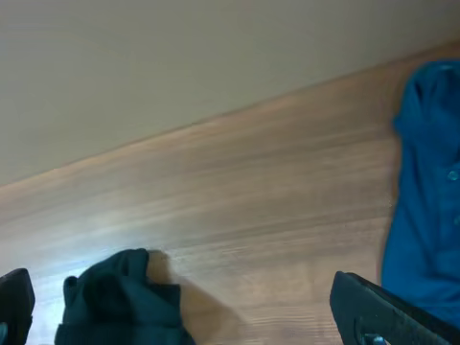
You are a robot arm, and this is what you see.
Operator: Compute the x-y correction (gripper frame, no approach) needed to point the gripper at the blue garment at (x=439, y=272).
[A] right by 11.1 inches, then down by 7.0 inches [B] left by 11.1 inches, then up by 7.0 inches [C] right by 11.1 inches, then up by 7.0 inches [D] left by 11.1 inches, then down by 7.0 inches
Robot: [A]
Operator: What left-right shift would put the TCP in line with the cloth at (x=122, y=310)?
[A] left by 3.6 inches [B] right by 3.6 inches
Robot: [A]
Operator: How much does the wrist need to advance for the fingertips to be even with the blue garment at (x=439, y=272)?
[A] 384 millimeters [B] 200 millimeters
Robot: [B]
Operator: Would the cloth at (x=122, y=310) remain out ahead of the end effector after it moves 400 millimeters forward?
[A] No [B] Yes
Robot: [A]
